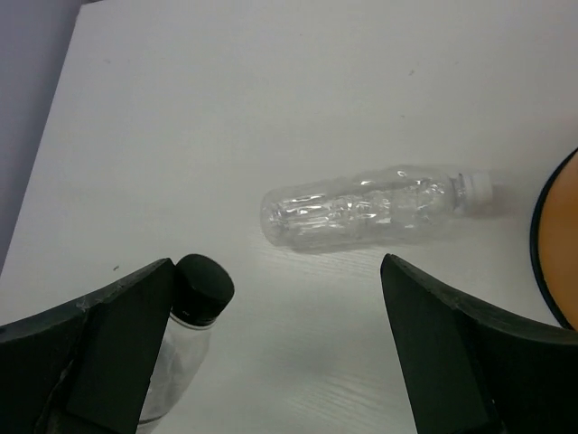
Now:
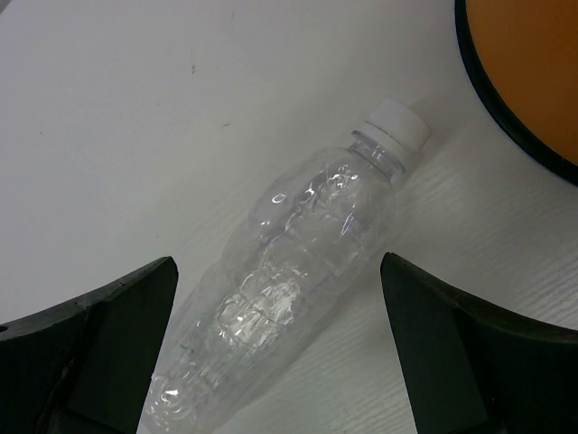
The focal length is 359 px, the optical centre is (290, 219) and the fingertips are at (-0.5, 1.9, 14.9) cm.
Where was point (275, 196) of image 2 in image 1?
[401, 171]
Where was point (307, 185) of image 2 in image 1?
[419, 179]
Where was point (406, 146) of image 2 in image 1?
[476, 199]
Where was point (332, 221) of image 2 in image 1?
[415, 202]
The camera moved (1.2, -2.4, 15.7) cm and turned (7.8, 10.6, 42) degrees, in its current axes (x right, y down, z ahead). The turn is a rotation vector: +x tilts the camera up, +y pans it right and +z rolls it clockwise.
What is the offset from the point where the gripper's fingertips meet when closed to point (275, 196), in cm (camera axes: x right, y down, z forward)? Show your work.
Same point in image 1: (401, 171)
Lens distortion: small
With the camera's turn undone = (401, 171) rotated by (-7.8, -10.6, -42) degrees = (295, 181)
Disparity in x = 295 - 275 = 20 px
Pixels from centre = 295 - 290 = 5 px
Depth = (focal length × move right - pixels from centre × move ahead) / disparity = (359 × 1.2 - 5 × 15.7) / 20 = (430.8 - 78.5) / 20 = 352.3 / 20 = 17.6 cm
Right of the camera = (x - centre x) × depth / focal length = (275 - 290) × 17.6 / 359 = -0.7 cm
Down from the camera = (y - centre y) × depth / focal length = (196 - 219) × 17.6 / 359 = -1.1 cm
Offset = (right, down, depth) - fingertips = (-0.7, -1.1, 17.6) - (-0.5, 1.9, 14.9) = (-0.2, -3.0, 2.7) cm
Between the fingers? no
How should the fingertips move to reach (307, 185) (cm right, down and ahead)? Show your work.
Same point in image 1: (419, 179)
Lens distortion: small
With the camera's turn undone = (419, 179) rotated by (-7.8, -10.6, -42) degrees = (313, 176)
Disparity in y = 176 - 185 = -9 px, too small to triangulate
Depth ≈ 16.5 cm
Right of the camera = (x - centre x) × depth / focal length = (307 - 290) × 16.5 / 359 = 0.8 cm
Down from the camera = (y - centre y) × depth / focal length = (185 - 219) × 16.5 / 359 = -1.6 cm
Offset = (right, down, depth) - fingertips = (0.8, -1.6, 16.5) - (-0.5, 1.9, 14.9) = (1.3, -3.5, 1.6) cm
Between the fingers? no
